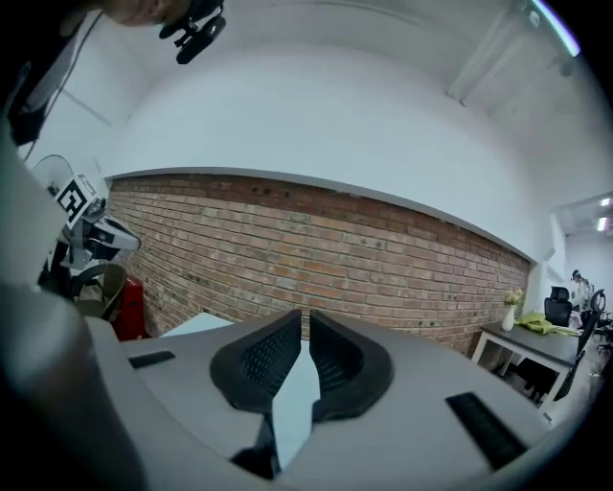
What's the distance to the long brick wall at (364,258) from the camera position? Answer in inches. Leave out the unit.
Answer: 28.6
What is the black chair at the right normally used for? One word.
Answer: Sitting
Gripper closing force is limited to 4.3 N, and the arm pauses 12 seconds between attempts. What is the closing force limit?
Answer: The gripper's closing force is limited to 4.3 N.
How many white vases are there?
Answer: Just one
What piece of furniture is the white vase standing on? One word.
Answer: Table
